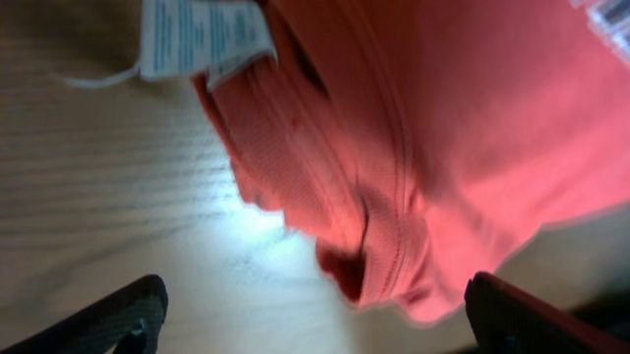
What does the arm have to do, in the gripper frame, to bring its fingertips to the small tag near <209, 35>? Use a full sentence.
Measured from the fingertips in the gripper's own frame, the small tag near <209, 35> lies 33 millimetres to the left, 68 millimetres up and 38 millimetres forward.

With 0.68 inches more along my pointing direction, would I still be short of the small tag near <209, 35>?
Yep.

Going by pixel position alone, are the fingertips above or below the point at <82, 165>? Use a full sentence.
In the frame, the fingertips are below the point at <82, 165>.

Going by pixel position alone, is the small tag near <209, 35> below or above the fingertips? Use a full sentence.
The small tag near <209, 35> appears above the fingertips in the photo.

